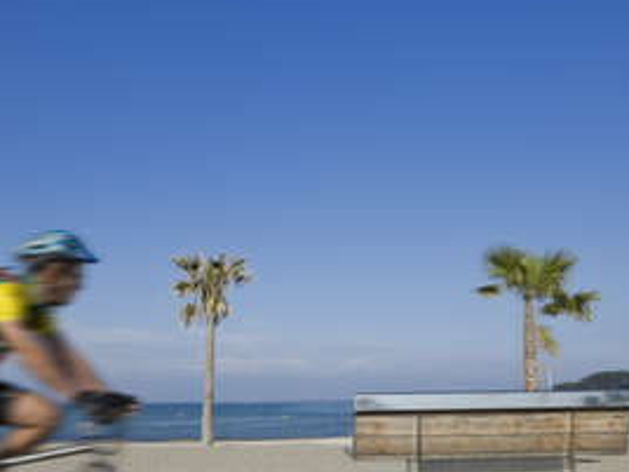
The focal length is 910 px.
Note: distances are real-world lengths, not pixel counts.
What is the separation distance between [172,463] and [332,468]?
4.33m

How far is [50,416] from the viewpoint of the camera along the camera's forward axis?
13.3ft

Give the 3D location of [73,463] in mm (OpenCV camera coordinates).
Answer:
(-5944, 5627, 21939)

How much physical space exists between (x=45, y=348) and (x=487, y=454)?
6.44 m

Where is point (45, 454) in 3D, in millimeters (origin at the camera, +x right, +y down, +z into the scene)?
(-1244, 1011, 4106)

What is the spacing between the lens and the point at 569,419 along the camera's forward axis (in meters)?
9.48

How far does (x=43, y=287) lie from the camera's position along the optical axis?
13.6 ft

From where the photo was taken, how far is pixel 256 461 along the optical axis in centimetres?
1967

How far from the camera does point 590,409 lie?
9461 mm

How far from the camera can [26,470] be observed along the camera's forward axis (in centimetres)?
1682

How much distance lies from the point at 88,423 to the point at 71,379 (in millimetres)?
216

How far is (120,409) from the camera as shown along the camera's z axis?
394cm

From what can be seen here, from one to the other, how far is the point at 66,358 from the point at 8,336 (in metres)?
0.36

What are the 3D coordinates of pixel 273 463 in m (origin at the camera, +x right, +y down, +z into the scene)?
(-0.87, 4.75, 18.73)

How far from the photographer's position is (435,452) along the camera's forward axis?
9.43 m

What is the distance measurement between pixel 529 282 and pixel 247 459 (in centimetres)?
1560

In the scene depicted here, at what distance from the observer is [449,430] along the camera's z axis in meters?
9.42
